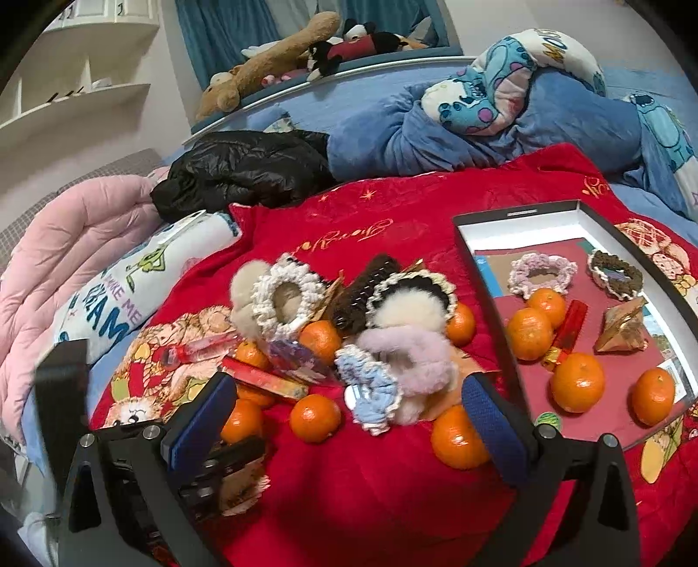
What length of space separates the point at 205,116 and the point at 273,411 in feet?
5.061

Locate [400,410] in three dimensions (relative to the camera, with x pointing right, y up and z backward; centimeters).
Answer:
(3.4, -7.3, -15.9)

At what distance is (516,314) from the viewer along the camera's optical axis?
0.558ft

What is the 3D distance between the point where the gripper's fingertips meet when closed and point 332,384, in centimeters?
9.7

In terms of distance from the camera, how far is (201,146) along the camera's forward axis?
0.690 meters

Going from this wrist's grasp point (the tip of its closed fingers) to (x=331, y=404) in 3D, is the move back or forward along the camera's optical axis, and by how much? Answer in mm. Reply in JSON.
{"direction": "forward", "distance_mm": 52}

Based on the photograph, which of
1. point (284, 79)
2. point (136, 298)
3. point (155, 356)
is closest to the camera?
point (155, 356)

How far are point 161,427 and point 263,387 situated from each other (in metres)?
0.144

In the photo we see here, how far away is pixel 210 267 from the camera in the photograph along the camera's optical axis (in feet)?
1.543

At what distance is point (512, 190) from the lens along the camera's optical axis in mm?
402

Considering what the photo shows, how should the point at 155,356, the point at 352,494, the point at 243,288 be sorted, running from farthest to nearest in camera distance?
the point at 155,356
the point at 243,288
the point at 352,494

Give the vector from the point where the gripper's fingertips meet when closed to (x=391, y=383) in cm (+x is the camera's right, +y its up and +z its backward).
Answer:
(2.4, -1.4, -2.1)

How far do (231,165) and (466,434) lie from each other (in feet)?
2.731

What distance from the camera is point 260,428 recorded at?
18.0 cm

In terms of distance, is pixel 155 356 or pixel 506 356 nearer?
pixel 506 356

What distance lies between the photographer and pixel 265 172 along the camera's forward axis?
0.663 meters

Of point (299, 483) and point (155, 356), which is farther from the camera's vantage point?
point (155, 356)

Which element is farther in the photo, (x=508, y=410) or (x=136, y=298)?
(x=136, y=298)

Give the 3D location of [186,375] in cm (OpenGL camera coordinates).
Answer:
(-19.3, -9.4, -26.9)

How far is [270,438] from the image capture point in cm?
19.2

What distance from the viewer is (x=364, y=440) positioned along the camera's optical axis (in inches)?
6.61

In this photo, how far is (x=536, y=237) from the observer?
0.923ft

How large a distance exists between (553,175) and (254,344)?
0.602 m

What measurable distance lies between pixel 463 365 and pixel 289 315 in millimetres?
154

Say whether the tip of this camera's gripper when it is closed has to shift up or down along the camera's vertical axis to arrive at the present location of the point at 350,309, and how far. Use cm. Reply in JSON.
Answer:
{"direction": "up", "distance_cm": 2.7}

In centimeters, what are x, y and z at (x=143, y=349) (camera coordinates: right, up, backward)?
(-29.2, -7.5, -29.7)

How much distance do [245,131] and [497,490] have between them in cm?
103.5
